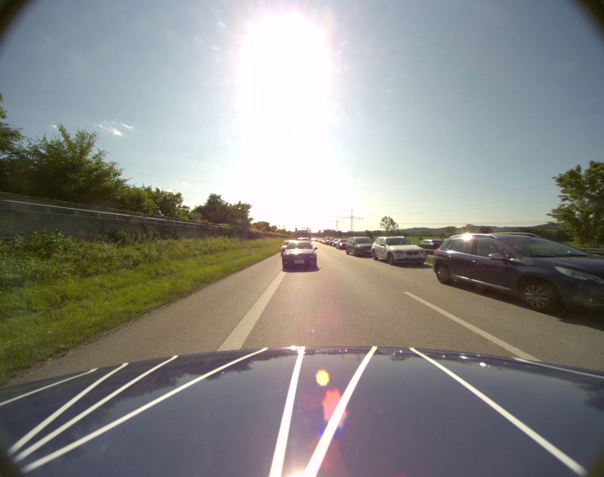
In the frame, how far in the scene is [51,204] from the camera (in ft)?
23.8

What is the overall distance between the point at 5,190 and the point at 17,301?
4995 mm

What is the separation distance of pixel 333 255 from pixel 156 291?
15393 mm

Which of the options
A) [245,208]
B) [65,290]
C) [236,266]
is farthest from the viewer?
[245,208]

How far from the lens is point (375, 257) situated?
1404 centimetres

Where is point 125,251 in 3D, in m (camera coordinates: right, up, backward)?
(-7.74, -0.47, -9.23)

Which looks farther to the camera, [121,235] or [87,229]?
[121,235]

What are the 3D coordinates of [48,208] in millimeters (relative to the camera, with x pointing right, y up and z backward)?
(-8606, 1081, -7157)

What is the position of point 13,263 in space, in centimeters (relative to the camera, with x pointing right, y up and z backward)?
(-760, -60, -556)

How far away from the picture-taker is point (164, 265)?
1025 cm

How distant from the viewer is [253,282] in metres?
8.42

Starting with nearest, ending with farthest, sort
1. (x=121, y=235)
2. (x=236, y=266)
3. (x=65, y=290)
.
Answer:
(x=65, y=290)
(x=121, y=235)
(x=236, y=266)

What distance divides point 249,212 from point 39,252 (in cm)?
2728

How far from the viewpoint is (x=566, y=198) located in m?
20.2

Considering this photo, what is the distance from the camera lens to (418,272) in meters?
9.56

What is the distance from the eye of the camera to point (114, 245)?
30.8 feet

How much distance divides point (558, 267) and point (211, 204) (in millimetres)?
26126

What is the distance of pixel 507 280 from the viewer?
4.55 metres

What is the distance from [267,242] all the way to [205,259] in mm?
24436

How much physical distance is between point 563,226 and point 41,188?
3707 centimetres

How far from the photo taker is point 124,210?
11337 mm

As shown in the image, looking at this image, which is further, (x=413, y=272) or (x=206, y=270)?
(x=206, y=270)

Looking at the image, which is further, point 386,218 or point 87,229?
point 386,218
